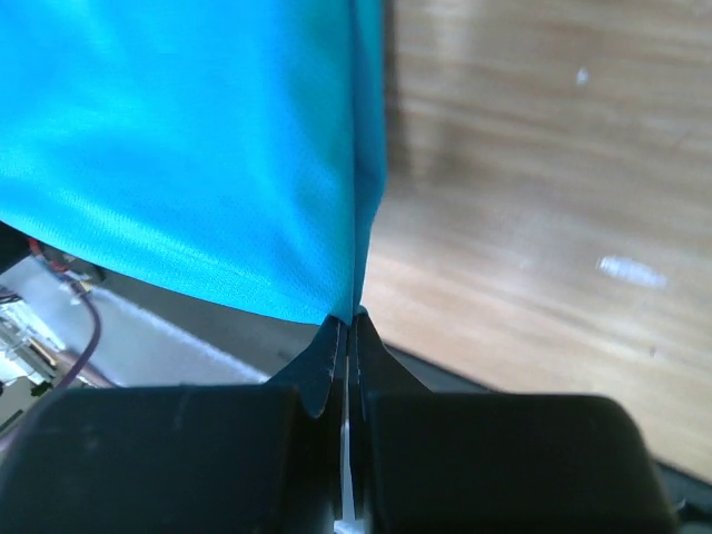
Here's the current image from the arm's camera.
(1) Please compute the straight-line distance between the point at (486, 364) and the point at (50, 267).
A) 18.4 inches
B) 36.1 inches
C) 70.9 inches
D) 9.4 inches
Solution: A
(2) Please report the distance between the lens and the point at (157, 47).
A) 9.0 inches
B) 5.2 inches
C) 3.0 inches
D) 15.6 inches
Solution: B
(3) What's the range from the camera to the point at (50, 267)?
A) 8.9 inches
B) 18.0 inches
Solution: B
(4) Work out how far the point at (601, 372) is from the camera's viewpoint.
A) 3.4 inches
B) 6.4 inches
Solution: B
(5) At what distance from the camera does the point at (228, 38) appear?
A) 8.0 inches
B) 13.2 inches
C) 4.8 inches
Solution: C
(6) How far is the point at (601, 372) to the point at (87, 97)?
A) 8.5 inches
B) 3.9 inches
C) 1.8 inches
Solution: A
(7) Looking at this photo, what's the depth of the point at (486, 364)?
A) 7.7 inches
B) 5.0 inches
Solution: A
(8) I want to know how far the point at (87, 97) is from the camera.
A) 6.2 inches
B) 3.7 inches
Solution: A
